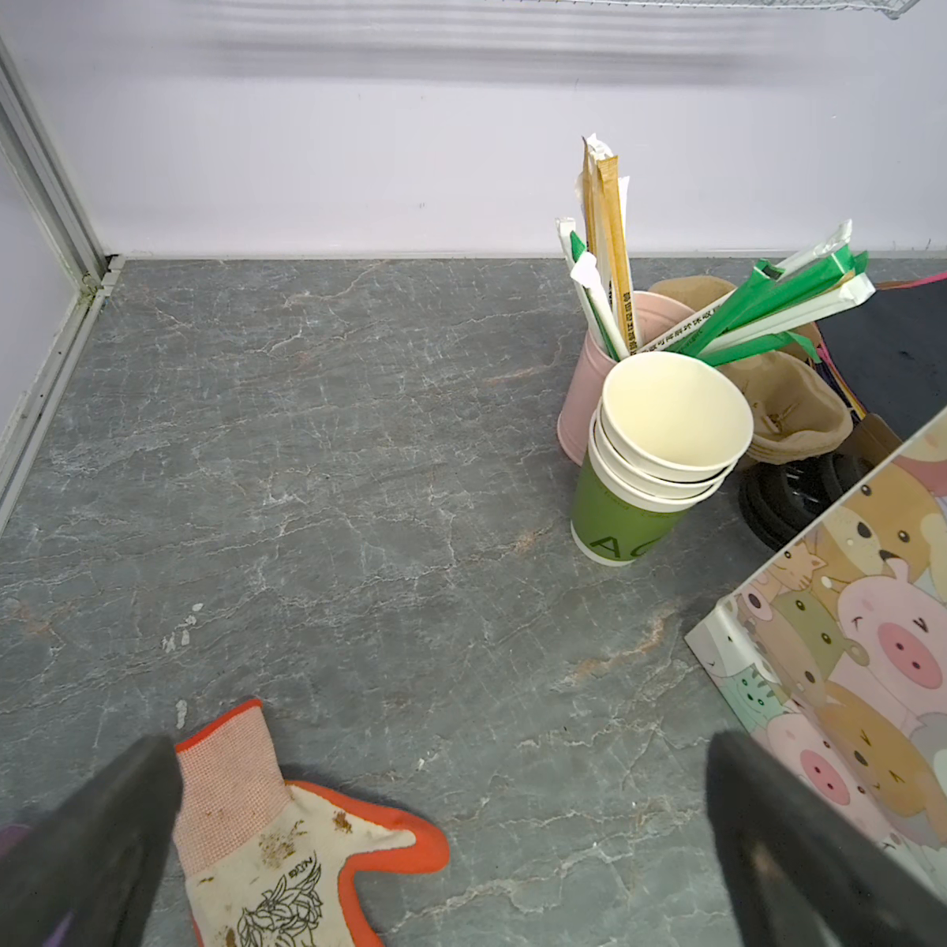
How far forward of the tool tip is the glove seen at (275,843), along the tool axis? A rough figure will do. 11 centimetres.
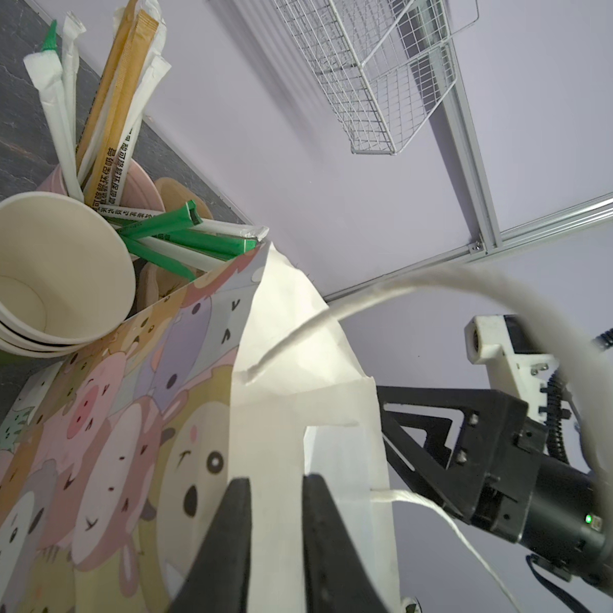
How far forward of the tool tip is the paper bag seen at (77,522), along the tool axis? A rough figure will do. 2 centimetres.
